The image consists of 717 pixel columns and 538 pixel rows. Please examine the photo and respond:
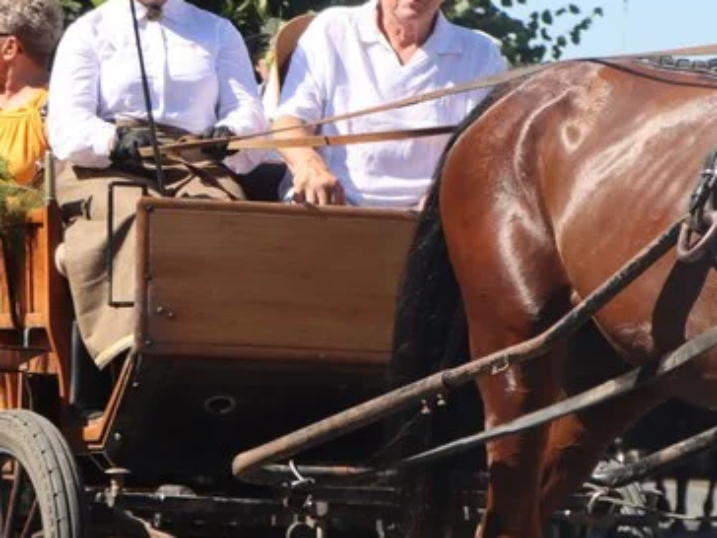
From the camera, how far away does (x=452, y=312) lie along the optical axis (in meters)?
7.37

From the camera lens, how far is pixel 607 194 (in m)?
6.79

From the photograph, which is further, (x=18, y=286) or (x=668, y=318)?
(x=18, y=286)

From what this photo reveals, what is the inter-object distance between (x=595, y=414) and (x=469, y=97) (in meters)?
1.72

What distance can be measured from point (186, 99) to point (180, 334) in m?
1.26

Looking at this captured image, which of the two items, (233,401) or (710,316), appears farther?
(233,401)

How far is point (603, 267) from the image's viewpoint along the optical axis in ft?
22.1

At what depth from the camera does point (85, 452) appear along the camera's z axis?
750cm

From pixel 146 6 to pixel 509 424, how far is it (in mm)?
2183

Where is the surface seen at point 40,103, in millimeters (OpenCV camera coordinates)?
(-1045, -544, 8742)

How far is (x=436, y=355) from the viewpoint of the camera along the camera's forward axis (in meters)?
7.35

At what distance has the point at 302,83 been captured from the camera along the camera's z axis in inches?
321

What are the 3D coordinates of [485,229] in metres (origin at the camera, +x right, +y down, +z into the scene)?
(0.35, -0.11, 7.15)

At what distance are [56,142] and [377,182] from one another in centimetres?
99

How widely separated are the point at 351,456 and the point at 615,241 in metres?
1.46

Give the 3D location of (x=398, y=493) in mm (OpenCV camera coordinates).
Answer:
(110, 614, 7188)

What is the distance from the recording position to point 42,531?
7.02 m

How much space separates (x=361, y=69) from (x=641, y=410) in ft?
5.80

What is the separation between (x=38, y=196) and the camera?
7862mm

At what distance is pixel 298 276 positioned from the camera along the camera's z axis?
7288 millimetres
